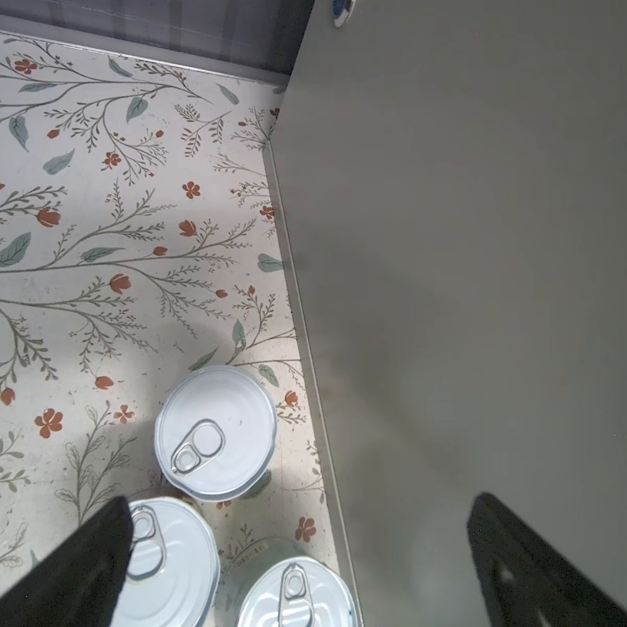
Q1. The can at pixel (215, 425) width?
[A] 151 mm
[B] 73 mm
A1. B

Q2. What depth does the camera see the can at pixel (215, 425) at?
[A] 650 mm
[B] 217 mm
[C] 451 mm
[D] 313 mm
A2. B

